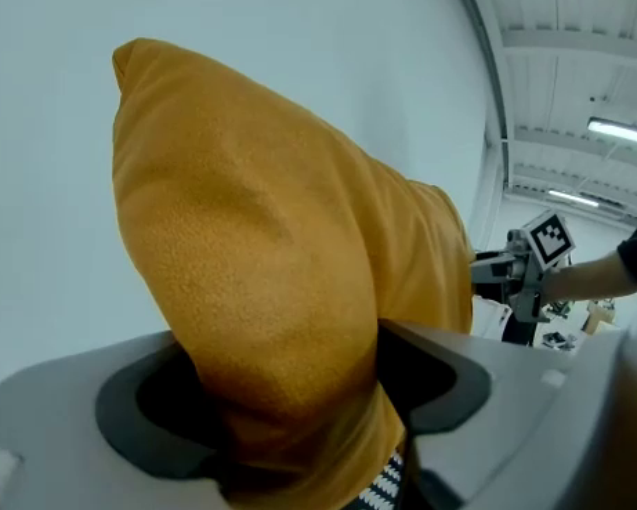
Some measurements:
Depth-wise, how much farther is pixel (462, 162) than pixel (329, 49)?
(1) 0.686 m
(2) 3.146 m
(3) 1.469 m
(4) 0.320 m
(1) 0.686 m
At what distance from the camera does pixel (477, 143) appear?
(1) 1.168 m
(2) 0.352 m
(3) 0.193 m
(4) 0.641 m
(1) 1.168 m
What's the distance from my viewpoint to pixel (395, 126)?
(1) 0.507 m
(2) 0.256 m
(3) 0.129 m
(4) 1.004 m
(1) 0.507 m
Pick the nearer of pixel (239, 51) and pixel (433, 71).
(1) pixel (239, 51)
(2) pixel (433, 71)
(1) pixel (239, 51)
Does pixel (456, 163) lie beyond 0.4 m of the camera?
(1) Yes
(2) No
(1) Yes
Tell me the distance between pixel (477, 143) and pixel (433, 71).
(1) 0.937 m
(2) 1.607 m
(1) 0.937 m
